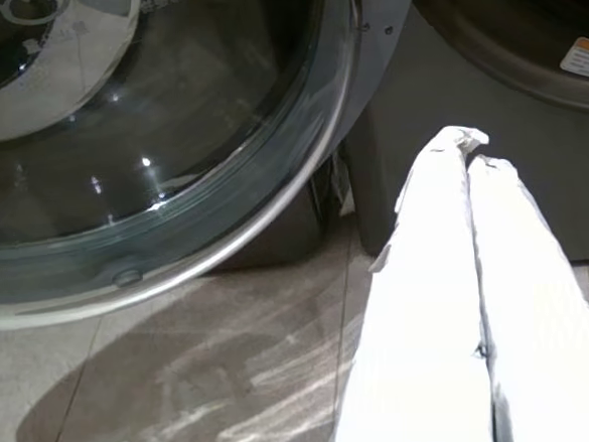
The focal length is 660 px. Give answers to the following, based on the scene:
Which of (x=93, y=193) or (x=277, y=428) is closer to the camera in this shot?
(x=93, y=193)

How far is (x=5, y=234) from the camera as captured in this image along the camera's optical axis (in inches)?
19.59

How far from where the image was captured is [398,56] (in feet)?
1.98

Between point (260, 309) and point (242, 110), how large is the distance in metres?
0.44

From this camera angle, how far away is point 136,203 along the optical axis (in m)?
0.51

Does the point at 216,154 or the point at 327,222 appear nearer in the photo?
the point at 216,154

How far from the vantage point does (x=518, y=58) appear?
615 mm

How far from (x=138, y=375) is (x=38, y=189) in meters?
0.44

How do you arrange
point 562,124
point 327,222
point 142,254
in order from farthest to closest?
1. point 327,222
2. point 562,124
3. point 142,254

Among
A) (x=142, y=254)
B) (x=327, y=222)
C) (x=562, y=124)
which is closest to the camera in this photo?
(x=142, y=254)

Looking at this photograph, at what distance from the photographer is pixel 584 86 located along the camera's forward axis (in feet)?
2.04

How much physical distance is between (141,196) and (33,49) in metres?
0.12

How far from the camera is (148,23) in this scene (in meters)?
0.45

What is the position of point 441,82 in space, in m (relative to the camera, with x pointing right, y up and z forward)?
(0.142, 0.135, 0.621)

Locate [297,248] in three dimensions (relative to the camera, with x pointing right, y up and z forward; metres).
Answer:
(0.008, -0.034, 0.893)

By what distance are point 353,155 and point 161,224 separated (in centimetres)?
30.7

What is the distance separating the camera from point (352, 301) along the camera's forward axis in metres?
0.87

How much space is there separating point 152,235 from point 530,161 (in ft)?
1.35

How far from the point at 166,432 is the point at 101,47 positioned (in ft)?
1.70

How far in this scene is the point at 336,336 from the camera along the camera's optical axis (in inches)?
33.27

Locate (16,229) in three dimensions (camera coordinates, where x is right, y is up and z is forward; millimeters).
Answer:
(-189, -5, 499)

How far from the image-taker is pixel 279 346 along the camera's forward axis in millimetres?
855
